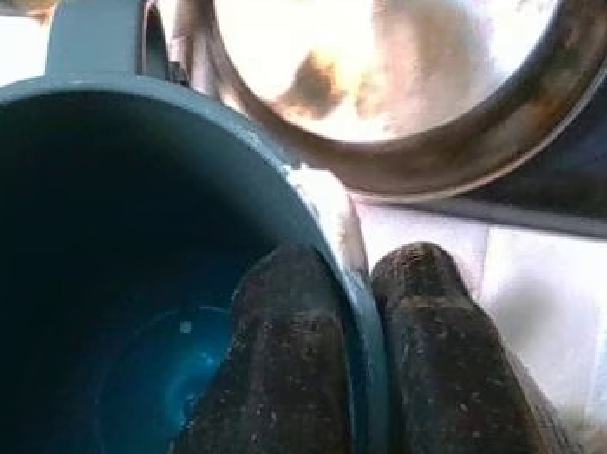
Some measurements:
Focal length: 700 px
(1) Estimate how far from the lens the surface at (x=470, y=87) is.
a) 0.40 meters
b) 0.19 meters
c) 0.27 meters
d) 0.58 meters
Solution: a
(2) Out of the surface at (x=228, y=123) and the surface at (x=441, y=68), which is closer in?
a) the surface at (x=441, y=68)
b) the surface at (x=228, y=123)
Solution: b
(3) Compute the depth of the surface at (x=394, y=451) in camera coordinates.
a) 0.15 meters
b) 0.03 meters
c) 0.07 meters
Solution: c
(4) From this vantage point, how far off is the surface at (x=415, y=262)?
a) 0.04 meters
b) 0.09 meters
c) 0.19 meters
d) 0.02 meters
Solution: b
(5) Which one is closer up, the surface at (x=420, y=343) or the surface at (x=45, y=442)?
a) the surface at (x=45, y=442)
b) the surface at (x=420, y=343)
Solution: b
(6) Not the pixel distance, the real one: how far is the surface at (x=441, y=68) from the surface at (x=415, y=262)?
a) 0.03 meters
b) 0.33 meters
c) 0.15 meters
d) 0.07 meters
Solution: b
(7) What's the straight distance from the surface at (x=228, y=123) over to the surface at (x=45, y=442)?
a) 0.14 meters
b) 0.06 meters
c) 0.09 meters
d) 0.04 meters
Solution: c
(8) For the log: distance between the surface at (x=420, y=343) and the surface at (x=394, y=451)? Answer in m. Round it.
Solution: 0.01 meters.
